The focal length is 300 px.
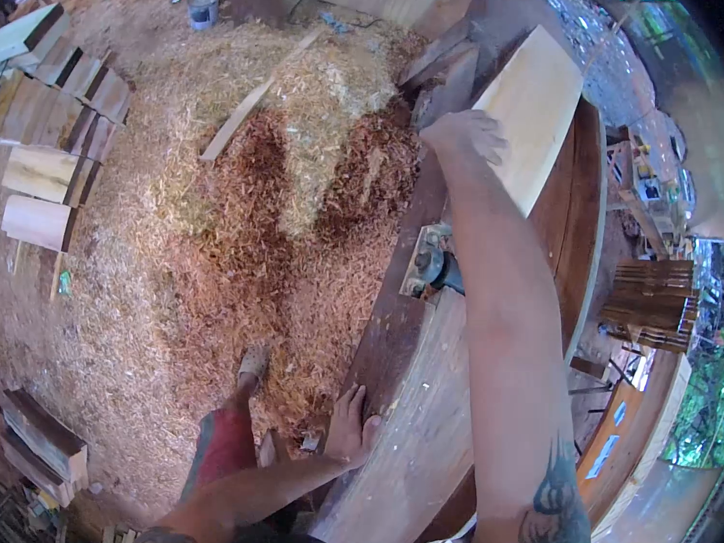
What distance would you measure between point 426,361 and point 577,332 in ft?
1.11

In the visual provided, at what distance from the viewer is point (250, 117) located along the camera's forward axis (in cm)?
77.1

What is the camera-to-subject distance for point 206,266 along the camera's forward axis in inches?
33.51

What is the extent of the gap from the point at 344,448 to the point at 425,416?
0.557 feet

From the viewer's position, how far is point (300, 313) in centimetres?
103.1

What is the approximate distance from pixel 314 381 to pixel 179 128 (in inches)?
38.51

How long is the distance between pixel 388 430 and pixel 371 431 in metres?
0.04

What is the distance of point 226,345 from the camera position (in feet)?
3.51

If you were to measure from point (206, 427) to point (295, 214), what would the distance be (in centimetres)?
66.6

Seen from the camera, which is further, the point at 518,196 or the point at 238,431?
the point at 238,431

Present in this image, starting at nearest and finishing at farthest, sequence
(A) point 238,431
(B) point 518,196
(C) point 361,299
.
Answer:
(B) point 518,196
(A) point 238,431
(C) point 361,299

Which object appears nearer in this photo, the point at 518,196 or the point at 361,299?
the point at 518,196

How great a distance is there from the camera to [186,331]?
0.99 m

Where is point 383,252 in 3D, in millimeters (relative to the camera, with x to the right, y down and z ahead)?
(69, -58, 928)

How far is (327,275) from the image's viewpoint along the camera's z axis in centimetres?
95.1

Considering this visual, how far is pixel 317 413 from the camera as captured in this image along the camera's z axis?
3.205 ft

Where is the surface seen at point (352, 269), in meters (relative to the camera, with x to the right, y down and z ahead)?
(-0.030, -0.007, 0.912)

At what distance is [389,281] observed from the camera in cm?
63.1

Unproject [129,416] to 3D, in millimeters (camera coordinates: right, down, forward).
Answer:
(-1098, 691, 971)

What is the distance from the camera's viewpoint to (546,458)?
0.15 metres

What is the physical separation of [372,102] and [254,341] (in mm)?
942

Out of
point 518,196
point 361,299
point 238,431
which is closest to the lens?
point 518,196

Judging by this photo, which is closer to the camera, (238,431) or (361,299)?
(238,431)
